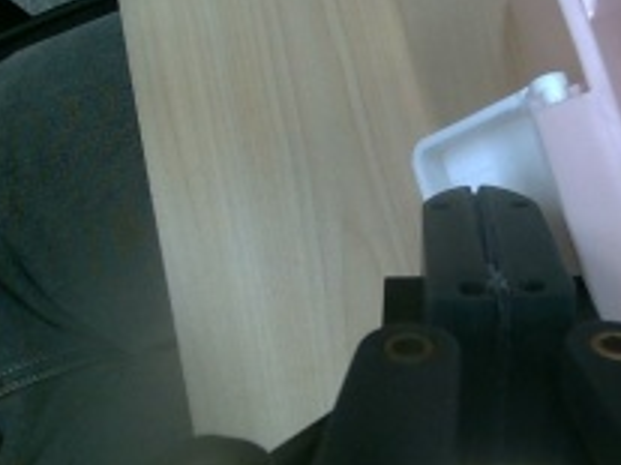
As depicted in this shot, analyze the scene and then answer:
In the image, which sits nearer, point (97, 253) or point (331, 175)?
point (331, 175)

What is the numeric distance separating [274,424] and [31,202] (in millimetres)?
197

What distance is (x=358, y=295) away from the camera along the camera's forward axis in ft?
0.736

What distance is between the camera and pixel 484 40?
214mm

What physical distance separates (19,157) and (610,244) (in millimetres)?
337

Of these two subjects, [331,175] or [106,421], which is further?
[106,421]

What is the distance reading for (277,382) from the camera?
0.233 m

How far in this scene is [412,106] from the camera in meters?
0.222

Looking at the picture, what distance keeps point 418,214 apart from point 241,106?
78 millimetres

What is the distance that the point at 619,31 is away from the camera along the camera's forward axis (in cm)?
19.4

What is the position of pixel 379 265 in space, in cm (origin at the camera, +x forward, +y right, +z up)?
(22.3, 2.4, -1.1)

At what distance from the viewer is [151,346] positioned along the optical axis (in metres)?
0.378

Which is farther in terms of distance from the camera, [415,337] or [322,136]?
[322,136]

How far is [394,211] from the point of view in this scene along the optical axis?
0.729 ft

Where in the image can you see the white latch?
(475, 145)

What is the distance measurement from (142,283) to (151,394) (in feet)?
0.195

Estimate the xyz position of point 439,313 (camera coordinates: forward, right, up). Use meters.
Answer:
(0.080, 0.016, -0.010)

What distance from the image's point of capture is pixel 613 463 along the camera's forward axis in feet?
0.190
